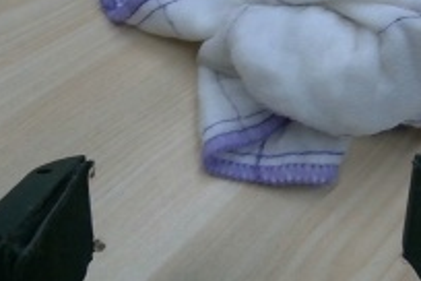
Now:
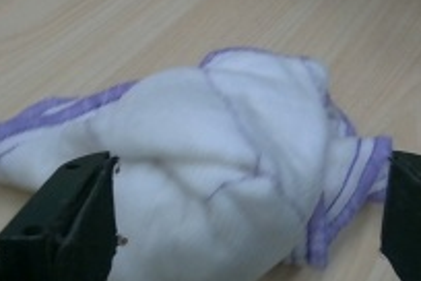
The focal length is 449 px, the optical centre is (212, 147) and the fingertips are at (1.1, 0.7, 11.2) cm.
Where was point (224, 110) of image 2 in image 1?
out of view
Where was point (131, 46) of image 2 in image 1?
out of view
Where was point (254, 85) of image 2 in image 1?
out of view
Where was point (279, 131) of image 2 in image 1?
out of view
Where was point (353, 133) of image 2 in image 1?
out of view
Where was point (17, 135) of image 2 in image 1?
out of view
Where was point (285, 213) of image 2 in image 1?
out of view
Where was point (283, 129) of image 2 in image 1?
out of view
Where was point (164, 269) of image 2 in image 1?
[330, 91]
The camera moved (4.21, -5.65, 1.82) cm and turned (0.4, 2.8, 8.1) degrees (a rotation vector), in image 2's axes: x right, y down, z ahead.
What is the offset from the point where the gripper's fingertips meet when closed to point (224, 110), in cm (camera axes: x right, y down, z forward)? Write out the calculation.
In image 1: out of view, so can't triangulate
Depth by eye ≈ 13.9 cm
Right of the camera = (x - centre x) × depth / focal length = (224 - 212) × 13.9 / 449 = 0.4 cm
Down from the camera = (y - centre y) × depth / focal length = (110 - 147) × 13.9 / 449 = -1.1 cm
Offset = (right, down, depth) - fingertips = (0.4, -1.1, 13.9) - (1.1, 0.7, 11.2) = (-0.7, -1.8, 2.7) cm
Between the fingers? no
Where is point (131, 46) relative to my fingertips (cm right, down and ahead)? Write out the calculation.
In image 1: out of view, so can't triangulate
Depth by eye ≈ 22.4 cm
Right of the camera = (x - centre x) × depth / focal length = (131 - 212) × 22.4 / 449 = -4.0 cm
Down from the camera = (y - centre y) × depth / focal length = (46 - 147) × 22.4 / 449 = -5.0 cm
Offset = (right, down, depth) - fingertips = (-4.0, -5.0, 22.4) - (1.1, 0.7, 11.2) = (-5.1, -5.7, 11.2) cm
Between the fingers? no
